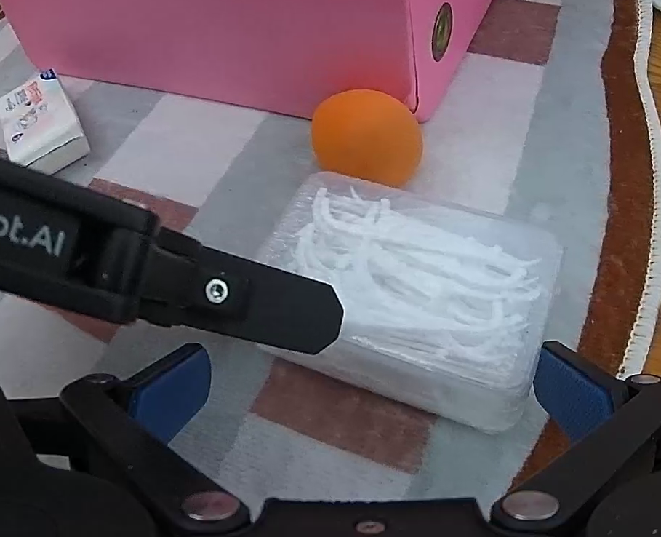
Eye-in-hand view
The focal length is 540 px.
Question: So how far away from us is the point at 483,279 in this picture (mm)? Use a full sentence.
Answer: In this image, the depth of the point at 483,279 is roughly 150mm.

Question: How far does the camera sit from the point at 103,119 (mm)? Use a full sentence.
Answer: The depth of the point at 103,119 is 270mm.

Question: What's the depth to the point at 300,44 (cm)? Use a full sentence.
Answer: The point at 300,44 appears at a camera distance of 20.2cm.

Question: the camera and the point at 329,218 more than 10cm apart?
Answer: Yes

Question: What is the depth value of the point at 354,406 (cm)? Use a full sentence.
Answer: Along the camera's viewing axis, the point at 354,406 is 16.5cm out.

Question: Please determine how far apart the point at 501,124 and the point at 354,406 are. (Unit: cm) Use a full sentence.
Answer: The point at 501,124 and the point at 354,406 sit about 13.9cm from each other.

